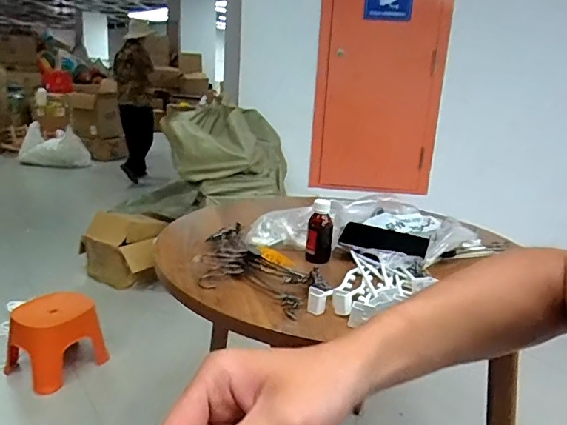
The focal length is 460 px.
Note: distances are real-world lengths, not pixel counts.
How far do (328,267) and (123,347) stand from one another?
1.088 m

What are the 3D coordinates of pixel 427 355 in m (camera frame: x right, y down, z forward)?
(0.106, 0.105, 0.338)

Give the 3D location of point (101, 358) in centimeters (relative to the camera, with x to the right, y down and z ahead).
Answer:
(-63.4, 50.8, 159.9)

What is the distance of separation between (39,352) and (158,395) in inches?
15.67

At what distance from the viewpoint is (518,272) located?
0.399 meters

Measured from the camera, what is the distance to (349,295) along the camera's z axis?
670 millimetres

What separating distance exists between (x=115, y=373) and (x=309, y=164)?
1.805 metres

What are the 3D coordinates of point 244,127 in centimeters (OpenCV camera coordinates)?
(-17.8, -38.8, 210.8)

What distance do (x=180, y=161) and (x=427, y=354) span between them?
174.5 cm

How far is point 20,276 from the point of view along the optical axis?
2.323 m

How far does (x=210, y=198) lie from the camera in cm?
198.6

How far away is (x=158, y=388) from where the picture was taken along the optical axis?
1.520m

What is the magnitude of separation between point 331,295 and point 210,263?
20.5 centimetres

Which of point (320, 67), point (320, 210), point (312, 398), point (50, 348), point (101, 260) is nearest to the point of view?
point (312, 398)

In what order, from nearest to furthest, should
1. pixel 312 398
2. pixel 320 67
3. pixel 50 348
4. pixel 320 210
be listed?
1. pixel 312 398
2. pixel 320 210
3. pixel 50 348
4. pixel 320 67

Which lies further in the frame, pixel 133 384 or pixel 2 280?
pixel 2 280

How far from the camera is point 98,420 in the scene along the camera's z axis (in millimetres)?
1375

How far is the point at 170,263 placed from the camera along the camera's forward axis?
797 mm

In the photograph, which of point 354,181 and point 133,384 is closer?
point 133,384

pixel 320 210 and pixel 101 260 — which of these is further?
pixel 101 260

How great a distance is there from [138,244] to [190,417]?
190.5 centimetres

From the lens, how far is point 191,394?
26.5 cm

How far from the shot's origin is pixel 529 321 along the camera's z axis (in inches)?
15.16
